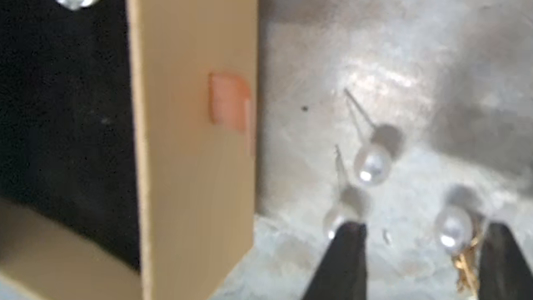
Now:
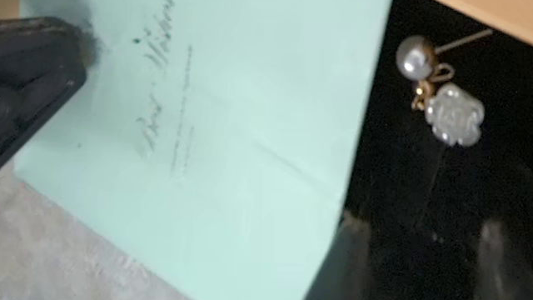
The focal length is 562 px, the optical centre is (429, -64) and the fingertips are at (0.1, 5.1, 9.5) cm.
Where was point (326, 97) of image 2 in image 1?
out of view
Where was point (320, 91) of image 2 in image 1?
out of view
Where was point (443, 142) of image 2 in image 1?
[70, 9]
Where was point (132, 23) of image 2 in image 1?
out of view
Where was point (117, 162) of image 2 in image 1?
out of view
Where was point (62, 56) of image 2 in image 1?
out of view
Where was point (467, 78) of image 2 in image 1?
out of view
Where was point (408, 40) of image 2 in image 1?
out of view
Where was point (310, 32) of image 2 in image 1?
out of view
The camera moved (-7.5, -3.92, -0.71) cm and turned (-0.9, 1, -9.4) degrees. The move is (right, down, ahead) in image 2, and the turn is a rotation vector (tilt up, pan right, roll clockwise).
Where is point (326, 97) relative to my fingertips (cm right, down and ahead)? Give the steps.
Match in image 1: out of view, so can't triangulate
Depth ≈ 10.7 cm
Right of the camera ≈ -2.0 cm
Down from the camera ≈ 2.9 cm
From the fingertips = (right, down, depth) − fingertips = (-2.0, 2.9, 10.7) − (0.1, 5.1, 9.5) = (-2.1, -2.2, 1.2) cm
Is that point where the fingertips would close? no
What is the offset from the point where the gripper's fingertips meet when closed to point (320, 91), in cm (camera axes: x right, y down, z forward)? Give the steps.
Match in image 1: out of view, so can't triangulate
Depth ≈ 10.7 cm
Right of the camera ≈ -2.1 cm
Down from the camera ≈ 2.8 cm
From the fingertips = (right, down, depth) − fingertips = (-2.1, 2.8, 10.7) − (0.1, 5.1, 9.5) = (-2.2, -2.3, 1.2) cm
Is that point where the fingertips would close? no
